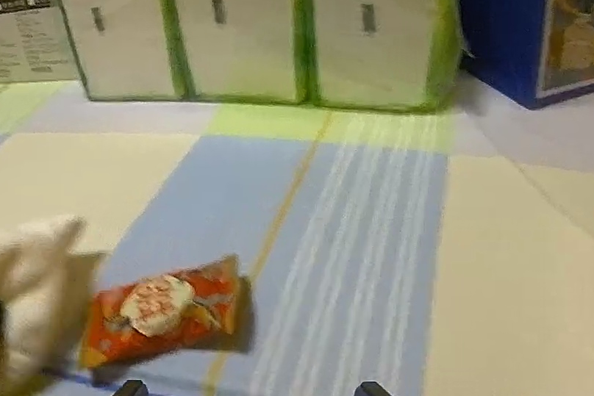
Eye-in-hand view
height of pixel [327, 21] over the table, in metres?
~0.057 meters
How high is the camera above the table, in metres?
~0.167 meters
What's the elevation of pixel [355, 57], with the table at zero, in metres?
~0.035 meters
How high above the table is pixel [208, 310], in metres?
~0.016 meters
